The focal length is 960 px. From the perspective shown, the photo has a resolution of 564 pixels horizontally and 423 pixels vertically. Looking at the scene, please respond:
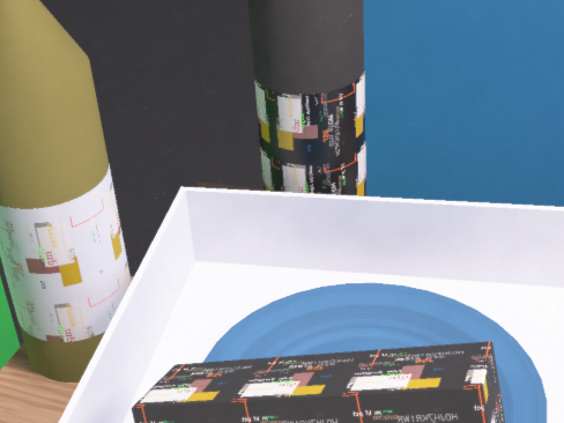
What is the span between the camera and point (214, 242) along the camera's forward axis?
2.647 feet

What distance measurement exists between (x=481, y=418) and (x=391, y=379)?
52 mm

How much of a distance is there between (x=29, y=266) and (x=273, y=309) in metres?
0.191

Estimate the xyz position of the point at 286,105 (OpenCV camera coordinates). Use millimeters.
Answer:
(3, -82, 745)

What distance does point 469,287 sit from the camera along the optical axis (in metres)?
0.771

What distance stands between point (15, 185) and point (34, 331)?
12.8 cm

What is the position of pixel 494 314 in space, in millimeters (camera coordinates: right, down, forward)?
(161, 79, 742)

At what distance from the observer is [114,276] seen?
683 millimetres

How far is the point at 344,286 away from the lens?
29.68 inches

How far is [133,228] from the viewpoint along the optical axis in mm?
2567

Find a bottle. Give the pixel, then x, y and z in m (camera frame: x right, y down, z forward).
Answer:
[41, 168], at (-0.153, -0.028, 0.606)

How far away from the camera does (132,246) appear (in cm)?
249.6

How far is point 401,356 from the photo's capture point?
549 millimetres

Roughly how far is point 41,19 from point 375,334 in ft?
1.088

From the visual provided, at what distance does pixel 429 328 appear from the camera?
71.7 cm
